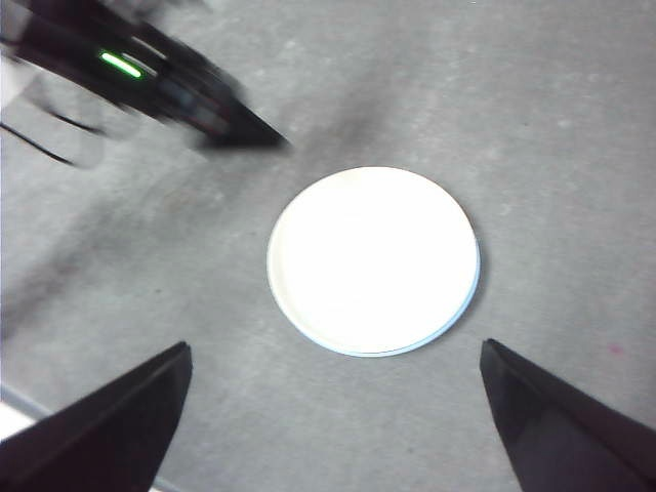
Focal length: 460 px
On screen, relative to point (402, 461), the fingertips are higher.
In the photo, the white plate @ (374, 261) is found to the right of the gripper.
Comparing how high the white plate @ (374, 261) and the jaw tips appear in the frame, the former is higher.
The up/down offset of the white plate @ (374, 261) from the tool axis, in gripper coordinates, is 12 cm down.
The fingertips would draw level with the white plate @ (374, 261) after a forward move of 33 cm.
